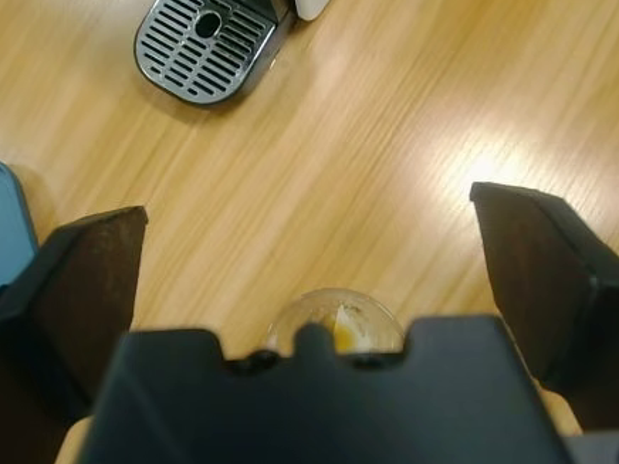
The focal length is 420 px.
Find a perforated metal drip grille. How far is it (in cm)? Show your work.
Position in the image: (202, 40)
Endpoints: (147, 14), (247, 72)
Apparent span = √((247 − 147)² + (72 − 14)²) = 116 px
Actual span ≈ 8.0 cm
Distance from the camera = focal length × actual span / apparent span = 420 × 8.0 / 116 = 29.0 cm
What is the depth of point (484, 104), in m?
0.281
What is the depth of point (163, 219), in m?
0.296
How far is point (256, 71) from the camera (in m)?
0.281
